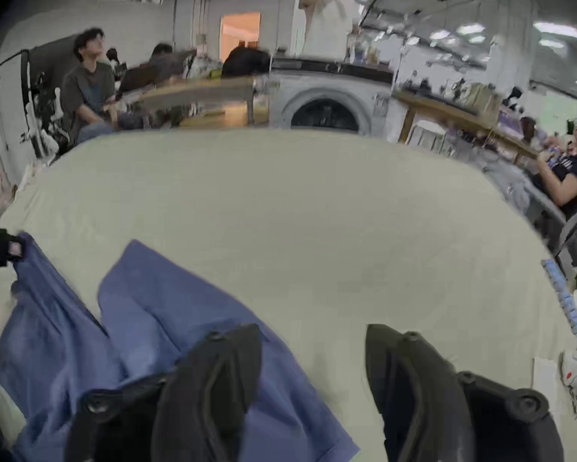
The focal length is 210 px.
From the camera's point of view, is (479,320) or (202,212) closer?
(479,320)

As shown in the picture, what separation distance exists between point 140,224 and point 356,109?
3.212 feet

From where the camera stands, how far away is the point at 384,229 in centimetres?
30.7

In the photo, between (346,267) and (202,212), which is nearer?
(346,267)

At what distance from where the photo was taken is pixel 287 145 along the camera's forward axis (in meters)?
0.57

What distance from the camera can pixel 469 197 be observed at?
0.41 m

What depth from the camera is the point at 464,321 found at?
184 mm

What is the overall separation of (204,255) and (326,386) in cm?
20.4

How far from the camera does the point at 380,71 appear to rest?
72.9cm

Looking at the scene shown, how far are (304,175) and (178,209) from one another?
0.829 feet

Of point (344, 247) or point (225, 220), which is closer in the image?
point (344, 247)

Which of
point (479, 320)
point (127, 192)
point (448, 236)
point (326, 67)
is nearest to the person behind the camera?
point (479, 320)

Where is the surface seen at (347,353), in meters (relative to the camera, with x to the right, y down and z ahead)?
(0.053, 0.115, 0.174)

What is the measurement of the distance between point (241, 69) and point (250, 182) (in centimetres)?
74.9

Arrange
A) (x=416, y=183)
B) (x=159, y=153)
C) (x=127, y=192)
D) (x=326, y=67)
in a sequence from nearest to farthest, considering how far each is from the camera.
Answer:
(x=127, y=192), (x=416, y=183), (x=159, y=153), (x=326, y=67)

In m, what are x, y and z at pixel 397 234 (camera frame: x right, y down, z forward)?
(0.167, 0.004, 0.300)

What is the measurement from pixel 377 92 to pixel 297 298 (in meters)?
0.99

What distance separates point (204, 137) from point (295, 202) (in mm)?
489

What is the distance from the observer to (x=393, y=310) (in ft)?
0.68

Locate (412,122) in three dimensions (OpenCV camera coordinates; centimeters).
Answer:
(62.0, -56.2, 88.0)

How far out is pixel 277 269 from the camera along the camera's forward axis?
24.8cm

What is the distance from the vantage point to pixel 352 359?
16.9 centimetres

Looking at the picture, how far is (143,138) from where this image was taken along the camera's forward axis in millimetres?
704
